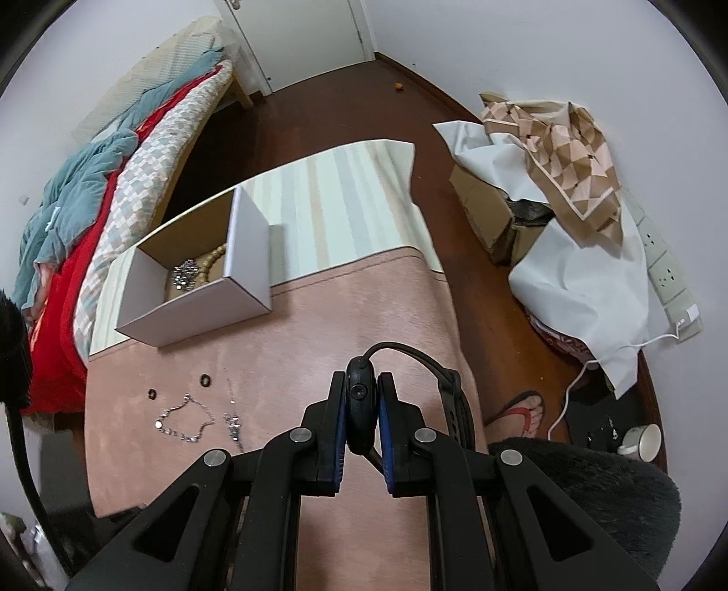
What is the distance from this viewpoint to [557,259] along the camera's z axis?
19.70 inches

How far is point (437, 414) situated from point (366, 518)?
0.10 meters

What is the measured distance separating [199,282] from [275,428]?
206 millimetres

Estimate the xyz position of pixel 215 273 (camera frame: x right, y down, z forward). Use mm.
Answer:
(-177, -43, 305)

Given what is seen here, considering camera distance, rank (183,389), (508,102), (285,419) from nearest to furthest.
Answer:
1. (285,419)
2. (183,389)
3. (508,102)

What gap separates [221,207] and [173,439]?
0.27 meters

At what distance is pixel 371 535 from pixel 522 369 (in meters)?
0.56

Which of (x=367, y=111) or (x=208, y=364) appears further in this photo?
(x=367, y=111)

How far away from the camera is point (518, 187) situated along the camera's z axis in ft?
1.81

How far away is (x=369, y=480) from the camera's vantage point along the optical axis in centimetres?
18.7

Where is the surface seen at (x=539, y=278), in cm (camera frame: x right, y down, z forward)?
(39.5, -6.8, 53.2)

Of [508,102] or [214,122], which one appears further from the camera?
[214,122]

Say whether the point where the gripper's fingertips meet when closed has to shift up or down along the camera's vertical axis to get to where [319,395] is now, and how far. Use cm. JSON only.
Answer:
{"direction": "down", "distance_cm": 3.5}

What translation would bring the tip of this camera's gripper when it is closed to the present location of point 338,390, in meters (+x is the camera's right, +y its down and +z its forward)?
(-0.010, -0.005, -0.023)

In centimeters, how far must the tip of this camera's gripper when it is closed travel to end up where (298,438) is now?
5.6

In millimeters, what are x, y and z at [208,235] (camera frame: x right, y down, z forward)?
(-189, -91, 301)

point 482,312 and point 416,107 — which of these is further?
point 416,107

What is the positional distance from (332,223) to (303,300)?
93 mm

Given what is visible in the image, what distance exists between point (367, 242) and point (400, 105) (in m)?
1.35

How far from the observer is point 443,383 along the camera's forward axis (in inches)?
5.28

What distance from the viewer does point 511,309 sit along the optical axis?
0.65 meters

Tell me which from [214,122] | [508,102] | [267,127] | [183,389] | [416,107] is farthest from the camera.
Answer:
[214,122]

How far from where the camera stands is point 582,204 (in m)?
0.40

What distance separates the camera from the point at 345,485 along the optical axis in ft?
0.62

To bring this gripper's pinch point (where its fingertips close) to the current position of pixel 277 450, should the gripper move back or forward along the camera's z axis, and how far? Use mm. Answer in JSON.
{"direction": "back", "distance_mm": 57}

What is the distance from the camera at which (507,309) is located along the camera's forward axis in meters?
0.65

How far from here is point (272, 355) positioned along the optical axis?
24.7cm
